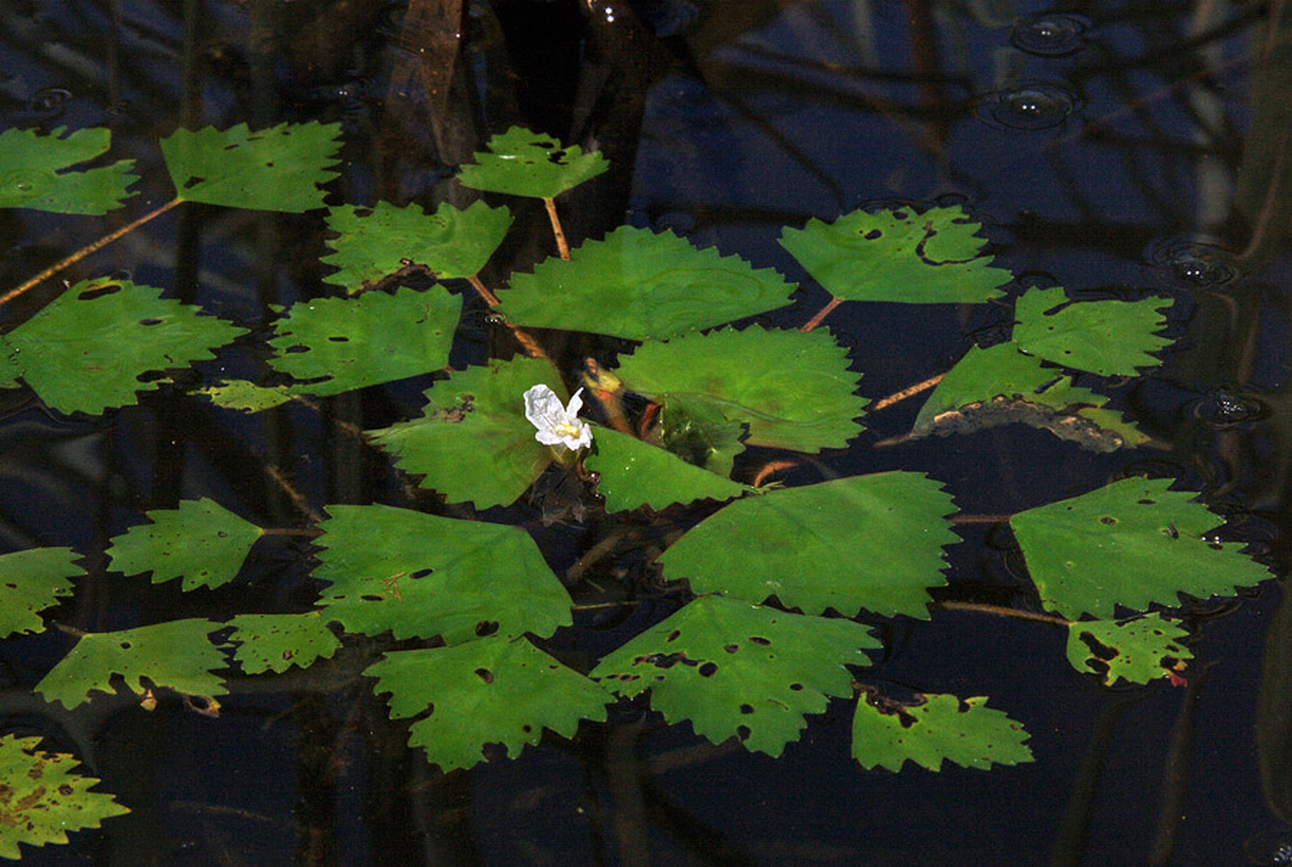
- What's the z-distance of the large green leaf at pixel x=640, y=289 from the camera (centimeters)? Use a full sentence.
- The distance between the lens and the large green leaf at pixel x=640, y=289 is 29.6 centimeters.
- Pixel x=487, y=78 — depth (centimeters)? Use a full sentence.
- Pixel x=487, y=78 has a depth from the camera of 35.6 centimeters.
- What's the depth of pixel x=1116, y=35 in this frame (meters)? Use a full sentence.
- Looking through the camera, pixel x=1116, y=35 is about 0.360 meters away.
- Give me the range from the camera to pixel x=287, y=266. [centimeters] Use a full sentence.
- From the lens, pixel x=287, y=266 is about 30.9 centimeters away.
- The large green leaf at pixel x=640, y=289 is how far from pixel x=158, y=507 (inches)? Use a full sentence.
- From pixel x=158, y=507 to the large green leaf at pixel x=640, y=289 it is 3.3 inches.
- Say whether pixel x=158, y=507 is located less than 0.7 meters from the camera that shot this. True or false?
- true
